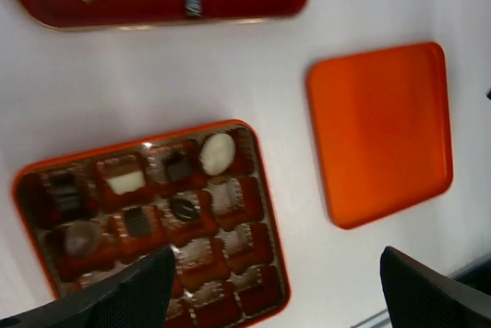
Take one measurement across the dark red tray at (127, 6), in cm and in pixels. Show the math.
Physical size ≈ 22.5 cm
Edge pixels: (23, 8), (303, 8)
Size in the image = 303 − 23 = 280 px
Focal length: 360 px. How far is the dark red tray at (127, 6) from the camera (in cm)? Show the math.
Distance = focal length × physical size ÷ size in the image = 360 × 22.5 ÷ 280 = 28.9 cm
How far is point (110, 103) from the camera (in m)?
0.303
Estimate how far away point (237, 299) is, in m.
0.353
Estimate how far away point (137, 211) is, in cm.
31.3
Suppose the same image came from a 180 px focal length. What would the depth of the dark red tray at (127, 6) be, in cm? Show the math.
Distance = focal length × physical size ÷ size in the image = 180 × 22.5 ÷ 280 = 14.5 cm
